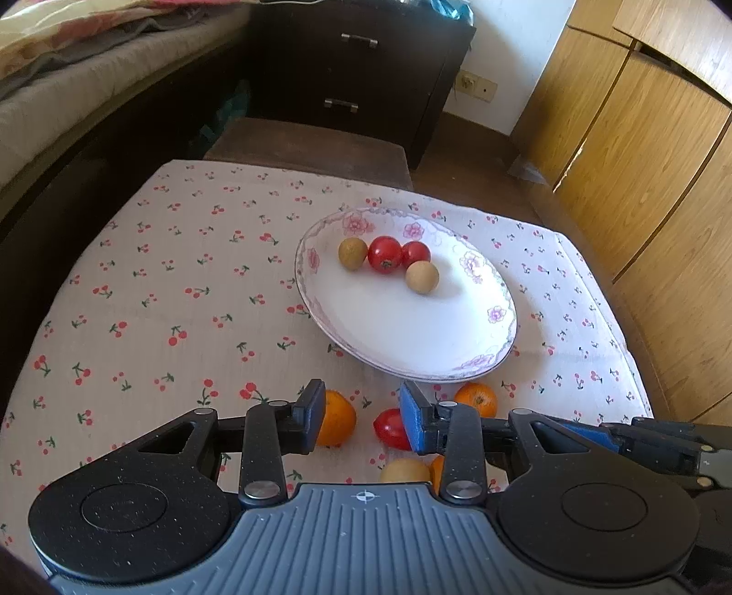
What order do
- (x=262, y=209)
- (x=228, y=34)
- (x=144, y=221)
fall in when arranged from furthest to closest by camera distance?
(x=228, y=34)
(x=262, y=209)
(x=144, y=221)

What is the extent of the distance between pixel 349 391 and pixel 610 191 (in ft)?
3.116

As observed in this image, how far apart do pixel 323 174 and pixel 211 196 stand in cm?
14.3

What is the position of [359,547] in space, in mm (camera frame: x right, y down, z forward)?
(-1, 37, 45)

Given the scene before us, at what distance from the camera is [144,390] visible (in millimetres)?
183

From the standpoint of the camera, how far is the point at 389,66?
2.425ft

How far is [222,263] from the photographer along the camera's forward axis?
269mm

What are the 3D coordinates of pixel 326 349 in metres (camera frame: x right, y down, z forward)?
(-0.028, 0.028, 0.244)

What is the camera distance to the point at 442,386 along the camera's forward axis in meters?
0.251

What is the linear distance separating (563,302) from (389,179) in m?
0.271

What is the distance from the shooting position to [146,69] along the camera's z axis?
11.33 inches

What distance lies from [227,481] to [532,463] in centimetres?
16.9

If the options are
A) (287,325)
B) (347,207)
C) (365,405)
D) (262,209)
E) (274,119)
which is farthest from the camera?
(274,119)

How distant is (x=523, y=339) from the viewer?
30.4 cm

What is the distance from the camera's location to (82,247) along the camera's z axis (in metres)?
0.256

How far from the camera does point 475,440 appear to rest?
0.082 meters

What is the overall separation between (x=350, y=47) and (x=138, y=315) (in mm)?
840

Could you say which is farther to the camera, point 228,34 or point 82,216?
point 228,34

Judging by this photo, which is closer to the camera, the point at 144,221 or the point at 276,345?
the point at 276,345

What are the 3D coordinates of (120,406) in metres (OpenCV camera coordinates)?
(-0.154, 0.061, 0.170)

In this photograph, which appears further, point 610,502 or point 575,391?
point 575,391

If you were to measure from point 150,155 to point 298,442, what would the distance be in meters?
0.482

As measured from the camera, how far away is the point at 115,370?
0.597 ft
